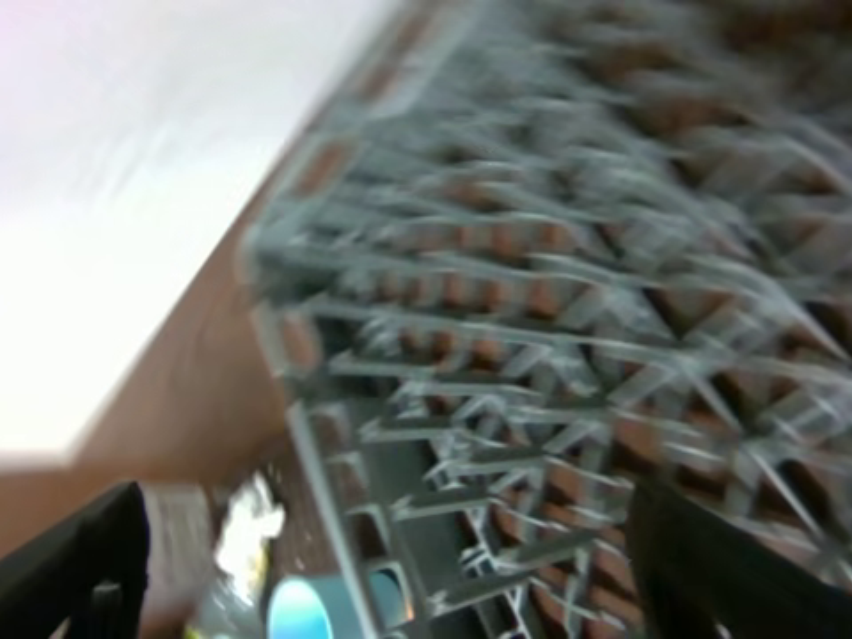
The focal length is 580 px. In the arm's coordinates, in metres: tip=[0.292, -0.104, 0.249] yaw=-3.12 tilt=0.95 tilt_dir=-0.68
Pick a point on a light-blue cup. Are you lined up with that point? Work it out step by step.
Light-blue cup: pixel (297, 611)
Spot straight below the gripper: (790, 442)
Offset right in the picture ≈ -0.311 m
Offset up in the picture ≈ -0.143 m
Picture right, in the arm's axes = (cos(yaw), sin(yaw)) = (cos(-3.12), sin(-3.12)) = (-1.000, -0.022)
Picture up, in the arm's axes = (-sin(yaw), cos(yaw)) = (0.022, -1.000)
Move = offset right * picture right + offset up * picture up = -0.311 * (-1.000, -0.022) + (-0.143) * (0.022, -1.000) = (0.308, 0.150) m
Target = tip + move = (0.292, -0.104) + (0.308, 0.150) = (0.600, 0.046) m
Distance to move = sqrt(0.308^2 + 0.150^2) = 0.343 m
Lined up (within 0.02 m)? 0.343 >= 0.02, so no
